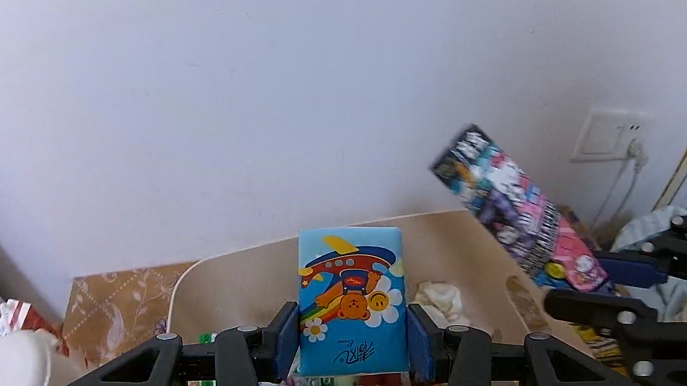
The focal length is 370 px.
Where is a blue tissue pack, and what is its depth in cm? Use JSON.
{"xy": [353, 307], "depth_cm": 13.5}
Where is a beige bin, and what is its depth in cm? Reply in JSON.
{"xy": [444, 240], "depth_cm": 33.5}
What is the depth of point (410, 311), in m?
0.14
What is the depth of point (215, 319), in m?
0.30
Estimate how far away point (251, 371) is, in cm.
8.0
